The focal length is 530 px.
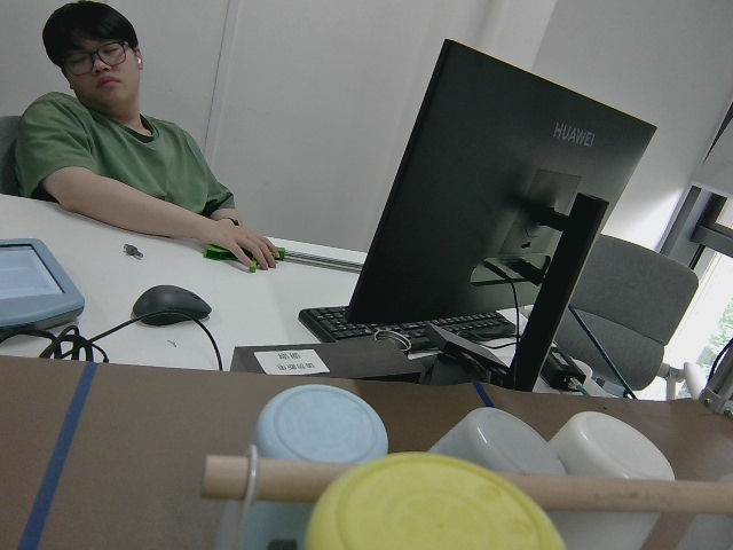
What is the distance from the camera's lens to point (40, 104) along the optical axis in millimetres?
1118

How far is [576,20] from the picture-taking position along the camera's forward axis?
175.1 centimetres

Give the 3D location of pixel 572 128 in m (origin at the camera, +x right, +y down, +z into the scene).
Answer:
(0.258, -0.183, 0.670)

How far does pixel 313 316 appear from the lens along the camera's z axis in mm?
854

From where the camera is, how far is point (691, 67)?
196.2cm

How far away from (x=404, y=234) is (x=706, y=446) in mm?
444

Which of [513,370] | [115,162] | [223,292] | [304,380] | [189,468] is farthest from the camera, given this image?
[115,162]

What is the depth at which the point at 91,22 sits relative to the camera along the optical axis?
116.1 centimetres

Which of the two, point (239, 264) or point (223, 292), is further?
point (239, 264)

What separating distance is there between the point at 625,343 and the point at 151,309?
4.588 feet

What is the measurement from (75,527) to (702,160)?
2486 millimetres

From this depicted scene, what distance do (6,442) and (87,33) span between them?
1083 millimetres

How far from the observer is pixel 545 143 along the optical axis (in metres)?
0.646

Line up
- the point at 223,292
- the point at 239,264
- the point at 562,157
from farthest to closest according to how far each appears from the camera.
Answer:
the point at 239,264 → the point at 223,292 → the point at 562,157

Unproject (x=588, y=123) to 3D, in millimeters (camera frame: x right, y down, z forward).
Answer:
(287, -195, 690)

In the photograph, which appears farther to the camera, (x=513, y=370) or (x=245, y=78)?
(x=245, y=78)

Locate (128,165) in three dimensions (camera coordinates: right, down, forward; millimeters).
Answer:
(-543, -244, 1202)

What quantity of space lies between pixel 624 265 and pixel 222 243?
122.8cm

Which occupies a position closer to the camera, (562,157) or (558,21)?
(562,157)

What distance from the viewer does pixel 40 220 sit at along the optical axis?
952 mm

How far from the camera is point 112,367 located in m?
0.475

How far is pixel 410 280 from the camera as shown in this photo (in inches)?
24.59

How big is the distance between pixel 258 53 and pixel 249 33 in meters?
0.078
